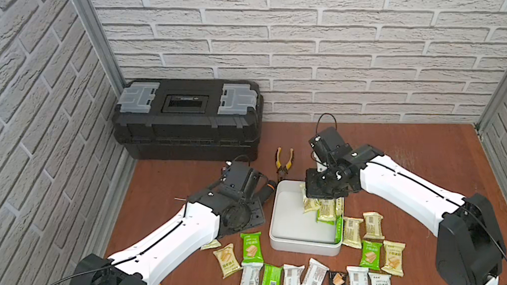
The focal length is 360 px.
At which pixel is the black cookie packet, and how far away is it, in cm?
(338, 282), 87.5 cm
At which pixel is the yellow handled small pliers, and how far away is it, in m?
(281, 174), 1.092 m
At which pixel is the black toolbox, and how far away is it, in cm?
(204, 120), 100.7 cm
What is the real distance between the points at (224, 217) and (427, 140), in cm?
82.3
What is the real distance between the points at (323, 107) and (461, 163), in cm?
47.2
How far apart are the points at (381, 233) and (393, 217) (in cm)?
7.7
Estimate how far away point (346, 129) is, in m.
1.223
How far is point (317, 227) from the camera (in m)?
0.986
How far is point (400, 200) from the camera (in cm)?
60.9
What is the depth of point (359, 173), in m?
0.663
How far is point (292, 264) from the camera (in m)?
0.910
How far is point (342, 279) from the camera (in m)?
0.883
